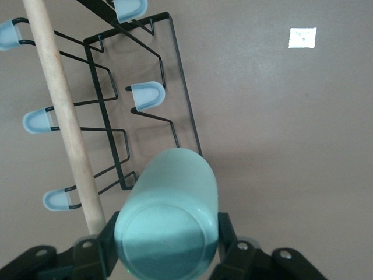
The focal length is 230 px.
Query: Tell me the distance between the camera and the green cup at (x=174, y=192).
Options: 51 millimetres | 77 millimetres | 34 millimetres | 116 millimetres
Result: 116 millimetres
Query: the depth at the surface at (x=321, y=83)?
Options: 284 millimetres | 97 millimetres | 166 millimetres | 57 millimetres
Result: 284 millimetres
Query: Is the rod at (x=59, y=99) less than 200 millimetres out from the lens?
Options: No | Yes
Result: Yes
